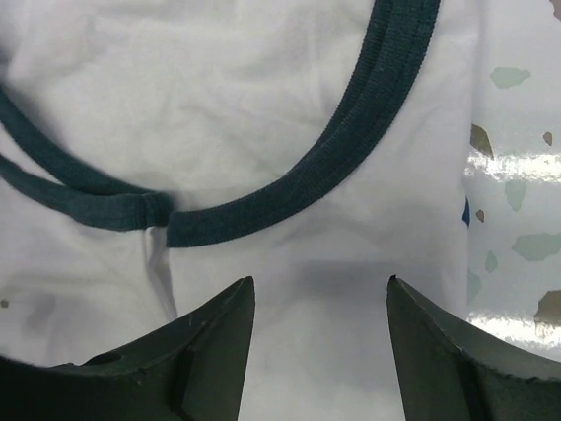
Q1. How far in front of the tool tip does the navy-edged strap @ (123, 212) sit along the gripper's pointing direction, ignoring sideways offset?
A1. 3.9 centimeters

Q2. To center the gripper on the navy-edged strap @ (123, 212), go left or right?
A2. left

